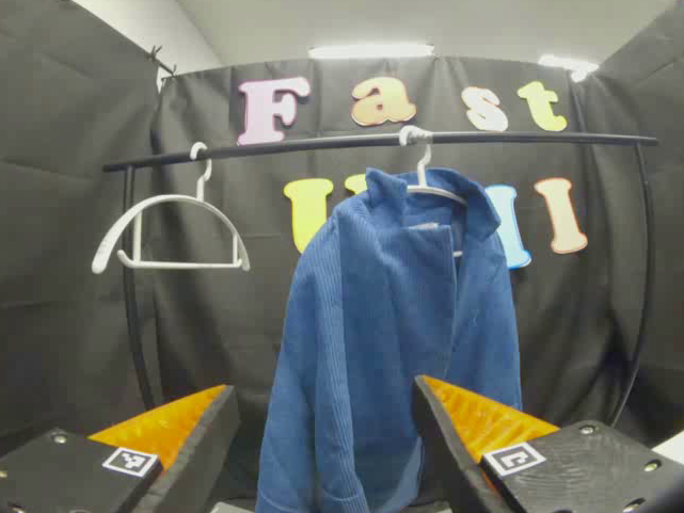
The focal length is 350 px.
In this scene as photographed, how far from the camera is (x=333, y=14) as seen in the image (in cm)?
202.8

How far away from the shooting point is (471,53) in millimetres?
2353

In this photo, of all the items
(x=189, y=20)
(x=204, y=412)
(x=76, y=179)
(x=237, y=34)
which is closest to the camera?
(x=204, y=412)

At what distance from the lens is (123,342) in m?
0.920

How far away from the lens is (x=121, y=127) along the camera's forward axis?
959mm

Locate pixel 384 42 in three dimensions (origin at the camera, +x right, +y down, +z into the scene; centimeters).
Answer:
(41.3, -205.7, 237.2)

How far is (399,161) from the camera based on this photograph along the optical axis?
3.657 ft

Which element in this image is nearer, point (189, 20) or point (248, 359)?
point (248, 359)

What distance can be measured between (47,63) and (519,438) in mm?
1238

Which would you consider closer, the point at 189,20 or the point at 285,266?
the point at 285,266

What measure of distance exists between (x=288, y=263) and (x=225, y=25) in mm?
2539

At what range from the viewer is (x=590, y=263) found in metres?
1.020

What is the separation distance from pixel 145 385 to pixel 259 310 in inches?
21.70

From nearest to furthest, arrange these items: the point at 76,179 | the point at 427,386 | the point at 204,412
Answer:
the point at 204,412
the point at 427,386
the point at 76,179

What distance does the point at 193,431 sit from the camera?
102 millimetres

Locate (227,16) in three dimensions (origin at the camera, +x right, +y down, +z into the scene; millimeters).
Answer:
(-898, -2169, 1985)

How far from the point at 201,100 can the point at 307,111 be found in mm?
463

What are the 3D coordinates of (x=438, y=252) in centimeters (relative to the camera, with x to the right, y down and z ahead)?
(8.9, -0.3, 30.9)

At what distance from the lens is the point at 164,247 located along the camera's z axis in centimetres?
108.7

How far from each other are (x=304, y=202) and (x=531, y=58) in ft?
9.156

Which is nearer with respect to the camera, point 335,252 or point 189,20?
point 335,252

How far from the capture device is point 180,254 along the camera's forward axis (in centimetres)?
108.6

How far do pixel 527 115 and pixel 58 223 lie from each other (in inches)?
66.54
